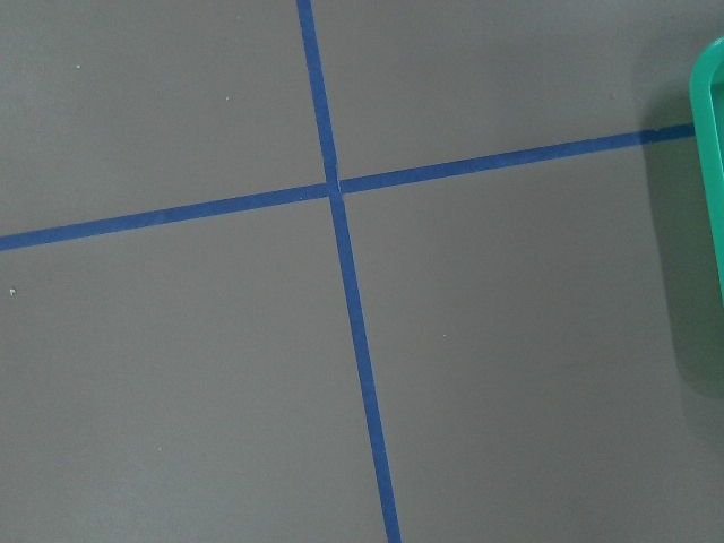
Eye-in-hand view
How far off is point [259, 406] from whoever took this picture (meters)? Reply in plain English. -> The distance between the lens and point [259, 406] is 0.378 m.
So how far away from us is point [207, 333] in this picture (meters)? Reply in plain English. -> Looking through the camera, point [207, 333] is about 0.375 m away.
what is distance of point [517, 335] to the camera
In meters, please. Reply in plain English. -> The picture puts point [517, 335] at a depth of 0.382 m.
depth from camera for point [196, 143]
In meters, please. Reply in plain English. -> The distance from the camera to point [196, 143] comes out to 0.370 m.
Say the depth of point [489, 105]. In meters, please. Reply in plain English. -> Measured from the camera, point [489, 105] is 0.376 m away.
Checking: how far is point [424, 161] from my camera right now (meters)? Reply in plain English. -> The z-distance from the camera to point [424, 161] is 0.376 m.
